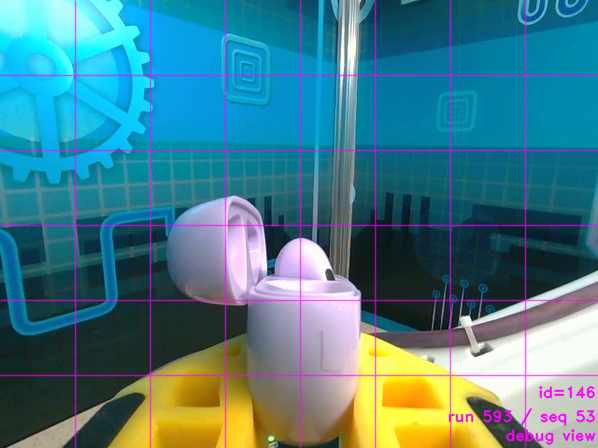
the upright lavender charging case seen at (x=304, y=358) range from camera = 6.0 cm
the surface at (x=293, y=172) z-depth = 80.0 cm
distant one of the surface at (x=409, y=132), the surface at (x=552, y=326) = the surface at (x=409, y=132)
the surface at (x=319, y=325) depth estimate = 6.0 cm
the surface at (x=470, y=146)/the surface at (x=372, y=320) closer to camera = the surface at (x=470, y=146)
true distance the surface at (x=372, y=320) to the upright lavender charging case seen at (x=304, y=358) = 85.9 cm
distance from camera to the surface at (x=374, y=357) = 7.5 cm
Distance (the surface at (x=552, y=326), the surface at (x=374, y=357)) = 11.4 cm
